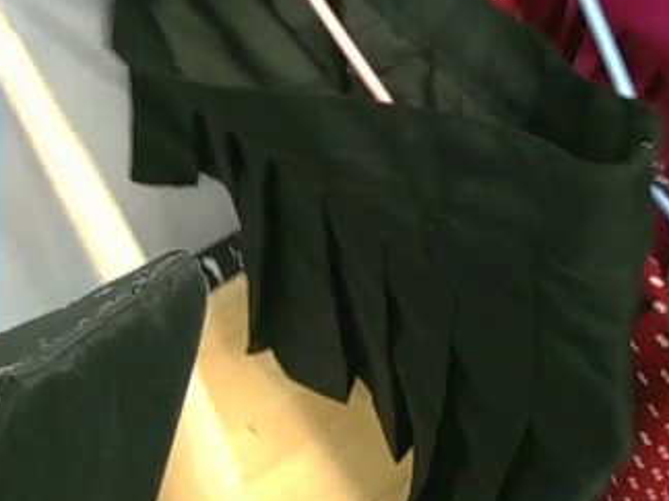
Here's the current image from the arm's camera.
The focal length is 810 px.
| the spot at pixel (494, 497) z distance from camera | 0.35 metres. |
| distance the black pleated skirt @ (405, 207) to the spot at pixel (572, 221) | 0.06 metres. |
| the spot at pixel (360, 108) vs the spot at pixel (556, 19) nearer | The spot at pixel (360, 108). |
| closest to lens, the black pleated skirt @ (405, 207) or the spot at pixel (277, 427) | The black pleated skirt @ (405, 207). |
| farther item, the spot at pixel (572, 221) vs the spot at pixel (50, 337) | The spot at pixel (572, 221). |
